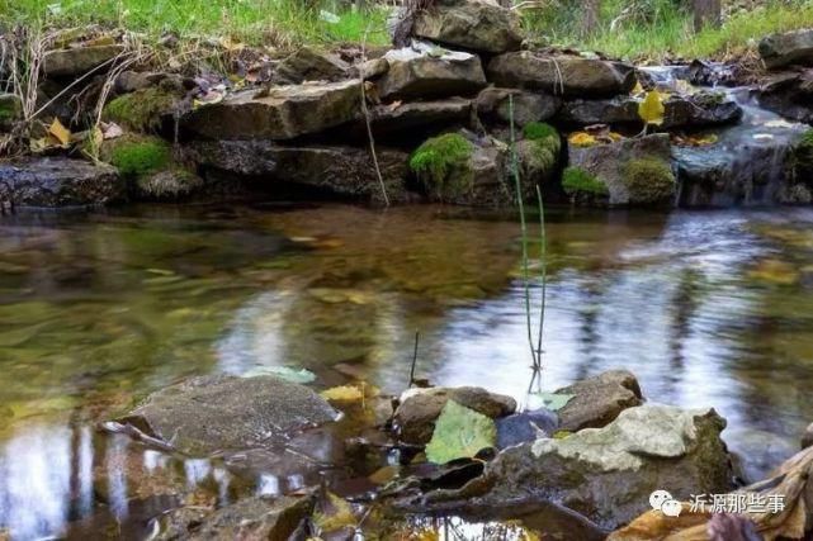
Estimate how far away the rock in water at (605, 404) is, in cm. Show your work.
Endpoints: (557, 416), (640, 386)
Physical size ≈ 22.9 cm
Size in pixels = √((640 - 557)² + (416 - 386)²) = 88 px
Focal length ≈ 770 px
Distance = focal length · physical size / size in pixels = 770 · 22.9 / 88 = 200.4 cm
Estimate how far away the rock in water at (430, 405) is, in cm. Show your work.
Endpoints: (398, 438), (513, 398)
Physical size ≈ 31.8 cm
Size in pixels = √((513 - 398)² + (438 - 398)²) = 122 px
Distance = focal length · physical size / size in pixels = 770 · 31.8 / 122 = 200.7 cm
